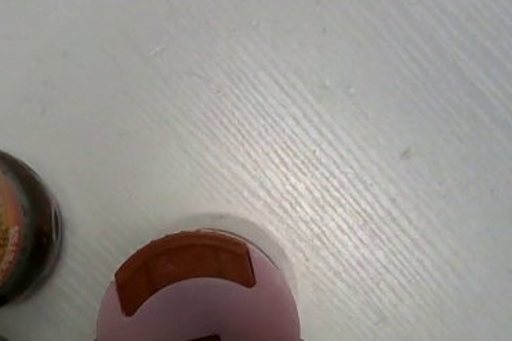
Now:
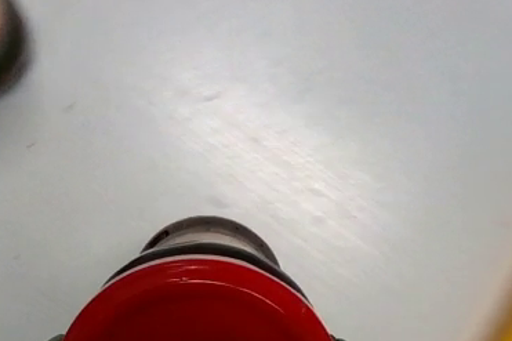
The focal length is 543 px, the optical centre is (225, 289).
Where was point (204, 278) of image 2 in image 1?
moved
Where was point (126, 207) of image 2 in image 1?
out of view
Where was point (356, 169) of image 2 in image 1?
out of view
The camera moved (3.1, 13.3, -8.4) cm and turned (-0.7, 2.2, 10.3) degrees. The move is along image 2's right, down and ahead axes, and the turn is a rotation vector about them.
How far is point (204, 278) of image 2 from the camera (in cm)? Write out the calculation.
Match in image 1: it moved, so can't triangulate
Depth by eye ≈ 11.3 cm
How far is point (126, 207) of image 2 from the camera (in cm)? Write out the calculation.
Match in image 1: out of view, so can't triangulate
Depth by eye ≈ 32.2 cm
